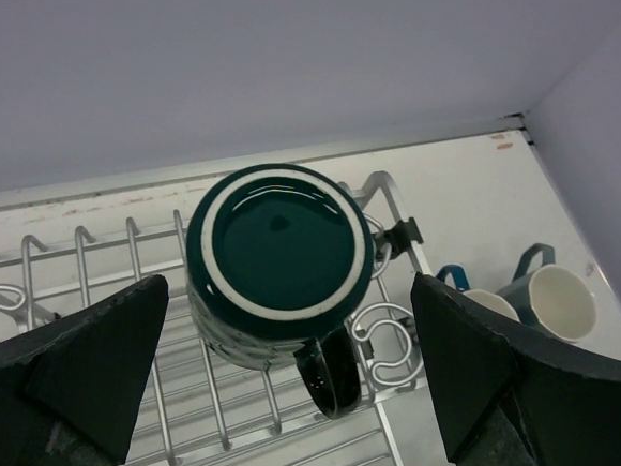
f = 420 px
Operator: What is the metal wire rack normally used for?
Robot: It is normally used for holding washed dishes while they drain and dry.
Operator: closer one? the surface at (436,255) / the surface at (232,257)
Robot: The surface at (232,257)
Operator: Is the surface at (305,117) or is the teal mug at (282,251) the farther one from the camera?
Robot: The surface at (305,117)
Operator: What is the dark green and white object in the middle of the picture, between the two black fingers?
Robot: It is a mug turned upside down.
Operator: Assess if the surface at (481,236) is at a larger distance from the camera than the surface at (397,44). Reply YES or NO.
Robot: YES
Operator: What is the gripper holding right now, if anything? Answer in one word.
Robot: Nothing
